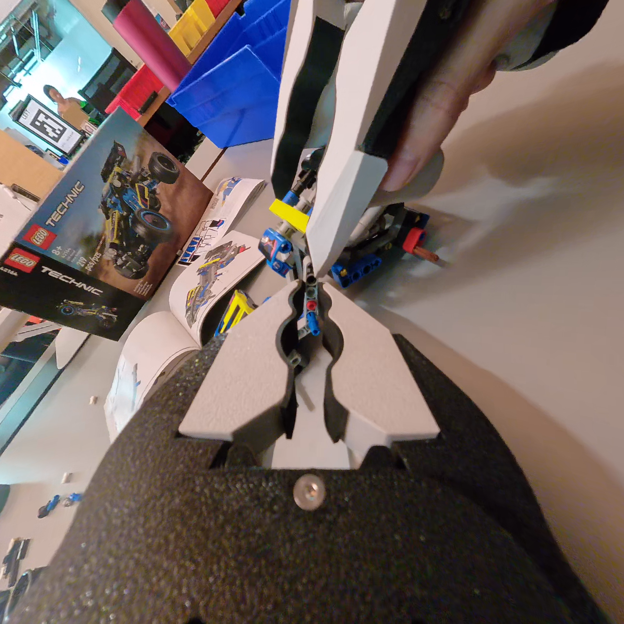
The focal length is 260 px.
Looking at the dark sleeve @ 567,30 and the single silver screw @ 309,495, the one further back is the dark sleeve.
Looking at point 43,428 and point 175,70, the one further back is point 175,70.
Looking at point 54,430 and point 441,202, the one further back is point 54,430.
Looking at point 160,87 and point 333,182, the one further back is point 160,87.
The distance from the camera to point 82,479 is 27 cm.
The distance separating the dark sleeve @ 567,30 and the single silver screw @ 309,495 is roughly 18 cm.
